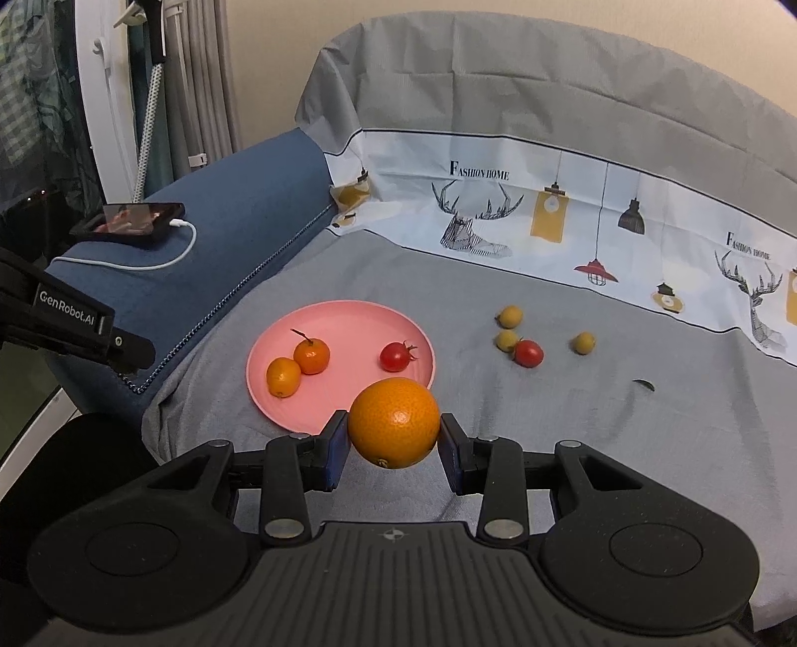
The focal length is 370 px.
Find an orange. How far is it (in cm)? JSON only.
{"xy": [394, 422], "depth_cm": 12.2}
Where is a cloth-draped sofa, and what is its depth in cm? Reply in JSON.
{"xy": [548, 90], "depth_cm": 52.6}
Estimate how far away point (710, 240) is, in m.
0.524
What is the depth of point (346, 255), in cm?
57.3
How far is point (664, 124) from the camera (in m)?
0.484
